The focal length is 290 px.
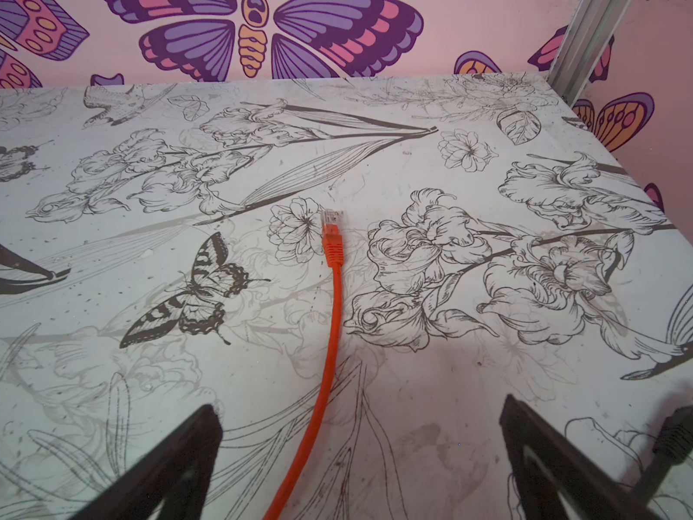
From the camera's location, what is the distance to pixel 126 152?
300 millimetres

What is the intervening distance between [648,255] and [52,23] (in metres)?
0.632

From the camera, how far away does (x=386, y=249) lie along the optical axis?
218 mm

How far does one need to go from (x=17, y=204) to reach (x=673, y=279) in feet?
1.685

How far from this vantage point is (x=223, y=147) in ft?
0.978

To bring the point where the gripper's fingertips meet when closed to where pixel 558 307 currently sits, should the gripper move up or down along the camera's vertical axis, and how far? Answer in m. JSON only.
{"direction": "up", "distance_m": 0.019}

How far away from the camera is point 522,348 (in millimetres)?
172

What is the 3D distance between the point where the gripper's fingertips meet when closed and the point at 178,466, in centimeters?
4.9

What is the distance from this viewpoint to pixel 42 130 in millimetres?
327

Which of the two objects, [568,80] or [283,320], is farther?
[568,80]

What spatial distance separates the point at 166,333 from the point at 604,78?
20.14 inches

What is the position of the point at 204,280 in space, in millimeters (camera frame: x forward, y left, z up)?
(210, 99, -13)

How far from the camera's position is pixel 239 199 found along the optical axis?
0.254 m

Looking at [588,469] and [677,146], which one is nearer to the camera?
[588,469]

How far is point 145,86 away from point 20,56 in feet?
0.492

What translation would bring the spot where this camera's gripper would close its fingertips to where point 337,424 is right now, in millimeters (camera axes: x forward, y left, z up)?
(60, 8, -32)

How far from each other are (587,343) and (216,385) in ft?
0.717

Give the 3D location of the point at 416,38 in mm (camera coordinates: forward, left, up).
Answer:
(353, -88, 257)

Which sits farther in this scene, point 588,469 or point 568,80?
point 568,80

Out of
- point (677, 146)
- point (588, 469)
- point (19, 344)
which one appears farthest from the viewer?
point (677, 146)

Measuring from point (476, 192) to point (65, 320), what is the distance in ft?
1.021

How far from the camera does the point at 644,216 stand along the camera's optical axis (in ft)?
0.738

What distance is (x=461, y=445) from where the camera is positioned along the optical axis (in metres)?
0.147

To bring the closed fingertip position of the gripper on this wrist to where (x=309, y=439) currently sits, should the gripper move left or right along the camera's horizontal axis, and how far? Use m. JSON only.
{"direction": "left", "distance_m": 0.021}

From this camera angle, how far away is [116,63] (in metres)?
0.378

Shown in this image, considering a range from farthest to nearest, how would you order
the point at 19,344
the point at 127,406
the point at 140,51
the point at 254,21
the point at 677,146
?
the point at 140,51
the point at 254,21
the point at 677,146
the point at 19,344
the point at 127,406

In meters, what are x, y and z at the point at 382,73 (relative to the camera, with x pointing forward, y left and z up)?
(0.381, -0.048, 0.231)
